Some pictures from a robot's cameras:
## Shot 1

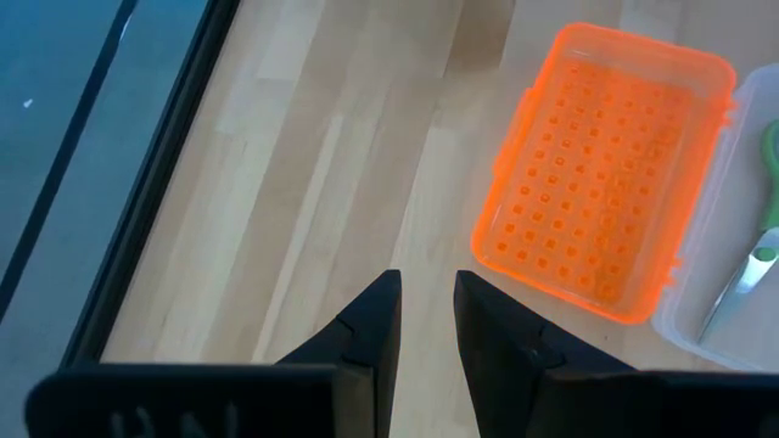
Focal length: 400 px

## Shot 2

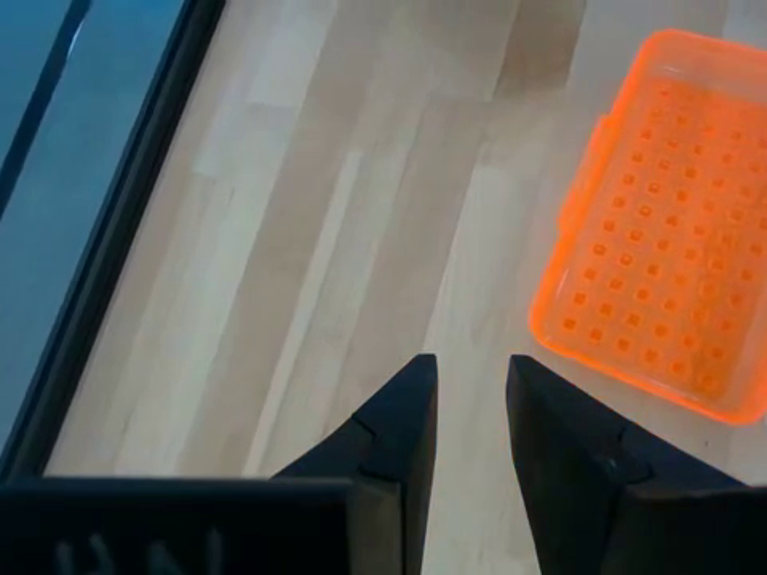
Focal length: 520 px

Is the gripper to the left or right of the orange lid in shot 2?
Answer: left
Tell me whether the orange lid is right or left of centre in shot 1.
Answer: right
